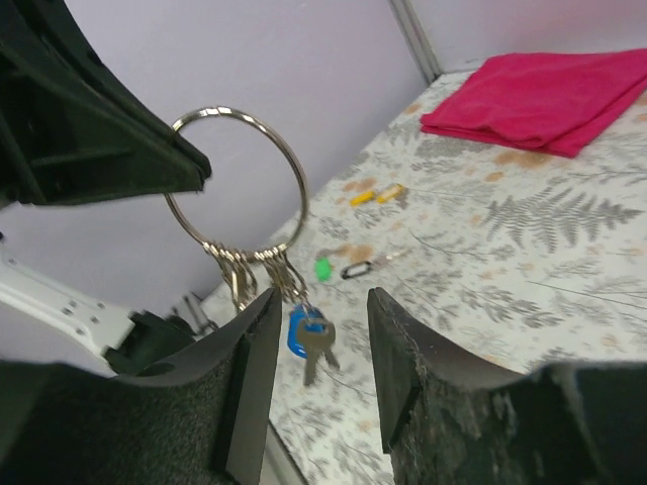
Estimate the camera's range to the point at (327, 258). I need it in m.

The depth is 0.611m.

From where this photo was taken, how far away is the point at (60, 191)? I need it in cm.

Looks like 20.1cm.

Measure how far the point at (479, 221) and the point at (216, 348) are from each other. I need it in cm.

It's about 45.5cm.

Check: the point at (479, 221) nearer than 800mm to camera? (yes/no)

Yes.

